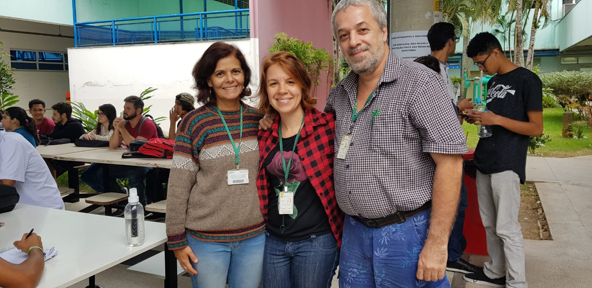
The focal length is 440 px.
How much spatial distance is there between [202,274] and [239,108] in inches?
31.3

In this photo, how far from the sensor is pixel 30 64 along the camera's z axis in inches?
680

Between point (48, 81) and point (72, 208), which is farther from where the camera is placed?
point (48, 81)

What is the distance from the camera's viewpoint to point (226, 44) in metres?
2.07

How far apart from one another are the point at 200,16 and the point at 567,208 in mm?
11101

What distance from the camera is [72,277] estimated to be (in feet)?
6.08

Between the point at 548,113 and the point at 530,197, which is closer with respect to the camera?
the point at 530,197

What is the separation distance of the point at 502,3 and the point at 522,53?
65.1ft

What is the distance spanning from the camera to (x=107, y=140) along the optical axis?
6.27m

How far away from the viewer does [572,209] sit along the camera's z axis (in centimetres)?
554

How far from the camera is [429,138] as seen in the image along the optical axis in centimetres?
156

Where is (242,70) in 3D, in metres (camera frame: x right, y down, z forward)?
(-0.26, -0.36, 2.14)

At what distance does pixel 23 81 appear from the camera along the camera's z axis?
55.5 ft

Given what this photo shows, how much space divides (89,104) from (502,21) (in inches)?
1085

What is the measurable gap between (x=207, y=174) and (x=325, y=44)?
54.6 feet

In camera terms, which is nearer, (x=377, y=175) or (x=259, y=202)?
(x=377, y=175)

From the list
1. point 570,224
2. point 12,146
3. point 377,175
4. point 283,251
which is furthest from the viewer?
point 570,224

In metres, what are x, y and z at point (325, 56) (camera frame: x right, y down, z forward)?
(0.93, -2.71, 13.67)

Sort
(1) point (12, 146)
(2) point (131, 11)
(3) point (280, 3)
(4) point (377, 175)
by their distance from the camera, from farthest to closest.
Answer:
(2) point (131, 11) → (3) point (280, 3) → (1) point (12, 146) → (4) point (377, 175)

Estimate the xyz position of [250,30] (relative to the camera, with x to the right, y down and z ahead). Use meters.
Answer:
(-1.29, -3.25, 12.59)

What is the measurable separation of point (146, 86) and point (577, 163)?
40.4 feet

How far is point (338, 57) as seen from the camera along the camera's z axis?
54.2 feet

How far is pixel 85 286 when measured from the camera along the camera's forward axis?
3.39 m
